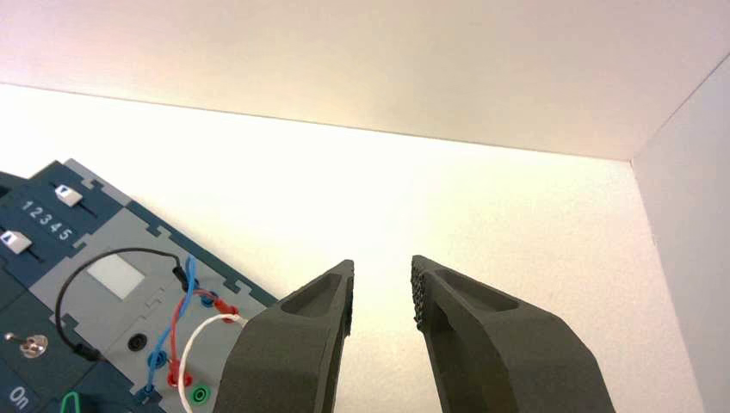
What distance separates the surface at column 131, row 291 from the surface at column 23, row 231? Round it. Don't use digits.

Thirteen centimetres.

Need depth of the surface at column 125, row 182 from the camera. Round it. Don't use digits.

Forty-seven centimetres.

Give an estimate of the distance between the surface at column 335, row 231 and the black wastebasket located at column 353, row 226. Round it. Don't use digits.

Not in view.

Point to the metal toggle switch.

column 33, row 347

